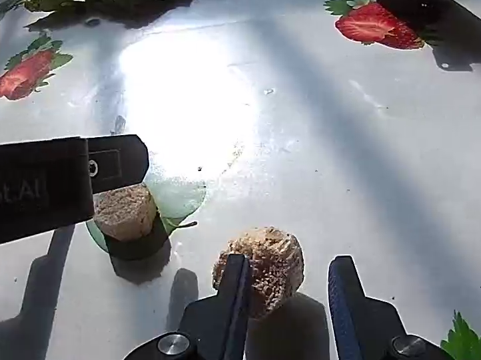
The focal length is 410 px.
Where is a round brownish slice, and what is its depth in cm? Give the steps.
Position in the image: (274, 251)
Edge pixels: (230, 241), (293, 293)
Span in pixels = √((293 - 230)² + (293 - 241)²) = 82 px
True span ≈ 2.6 cm
Depth = focal length · true span / span in pixels = 410 · 2.6 / 82 = 13.0 cm
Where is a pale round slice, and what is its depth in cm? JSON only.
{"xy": [126, 212], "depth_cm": 15.2}
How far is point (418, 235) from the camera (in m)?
0.152
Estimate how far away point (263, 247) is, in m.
0.124
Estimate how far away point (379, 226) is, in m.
0.156
